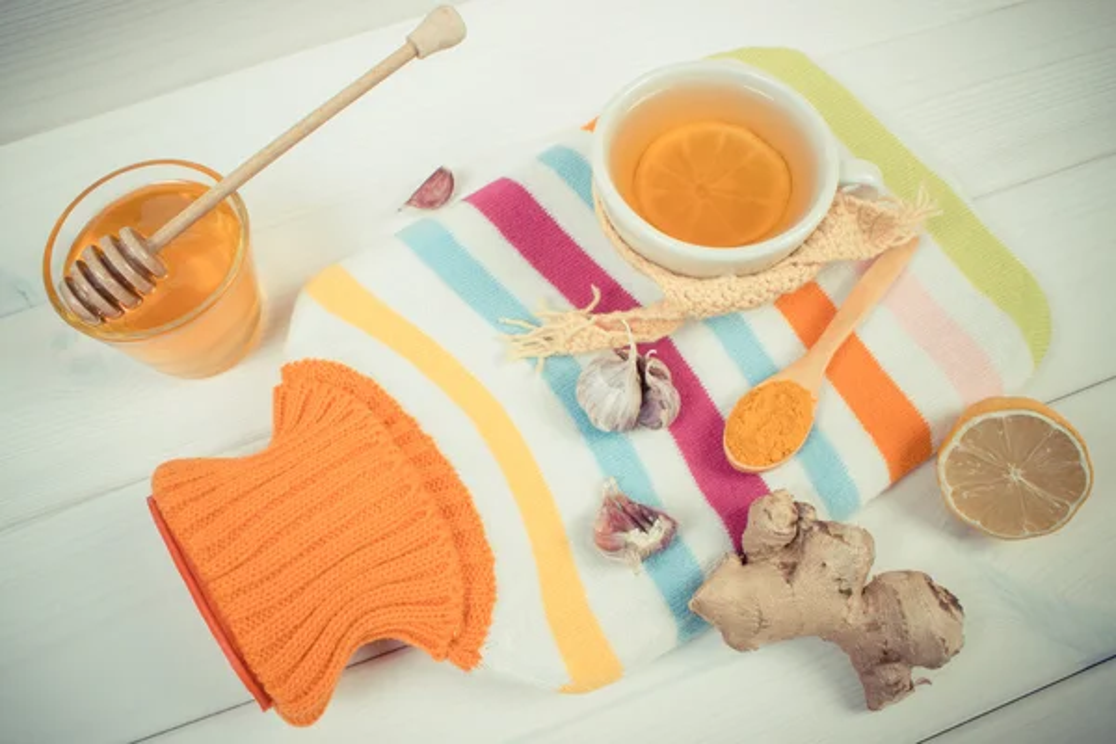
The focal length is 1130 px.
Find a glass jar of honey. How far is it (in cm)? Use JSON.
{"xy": [194, 263], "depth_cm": 41.0}
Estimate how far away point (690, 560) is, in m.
0.406
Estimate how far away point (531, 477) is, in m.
0.412
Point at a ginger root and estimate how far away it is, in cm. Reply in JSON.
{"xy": [830, 597], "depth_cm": 38.3}
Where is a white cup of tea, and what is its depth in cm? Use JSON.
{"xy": [733, 108], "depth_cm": 40.5}
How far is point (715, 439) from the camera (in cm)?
42.0
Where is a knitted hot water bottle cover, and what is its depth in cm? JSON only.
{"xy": [518, 452], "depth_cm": 41.5}
